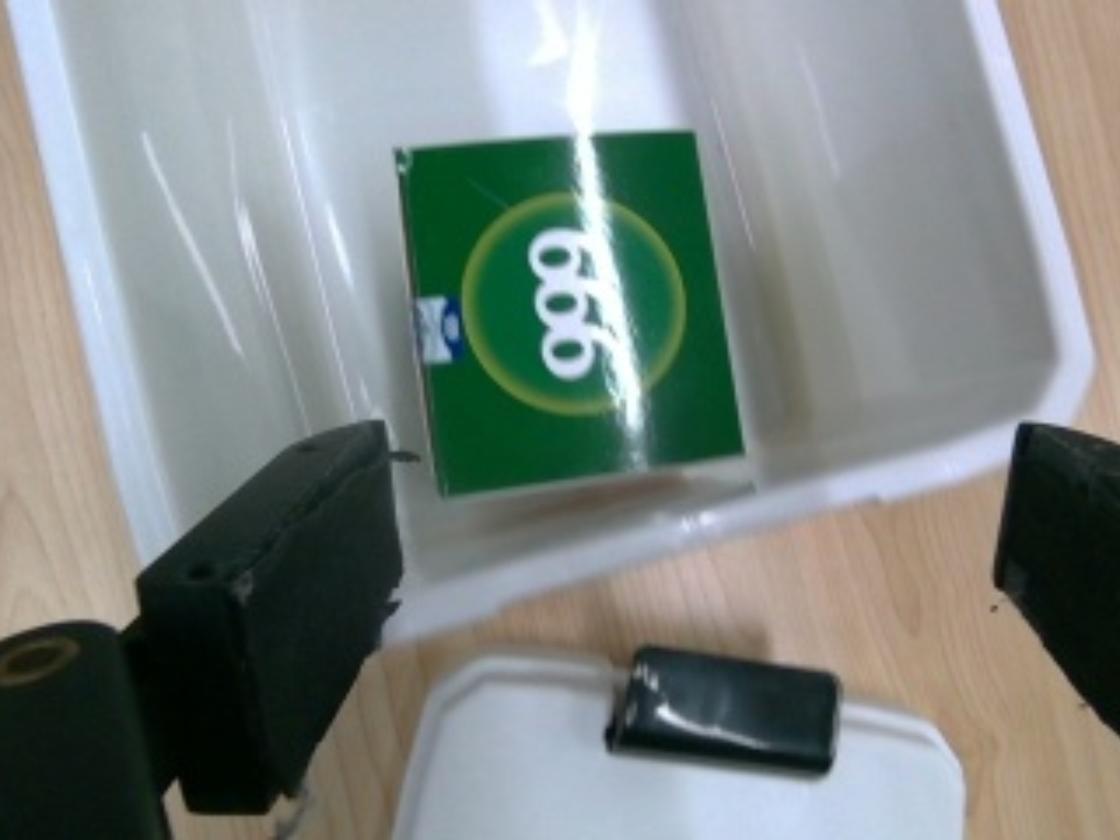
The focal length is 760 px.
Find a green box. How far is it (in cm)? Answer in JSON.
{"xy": [579, 379], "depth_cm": 18.5}
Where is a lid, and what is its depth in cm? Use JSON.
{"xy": [516, 771], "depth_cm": 22.3}
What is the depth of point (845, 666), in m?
0.269
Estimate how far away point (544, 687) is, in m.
0.227
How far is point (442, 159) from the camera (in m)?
0.185
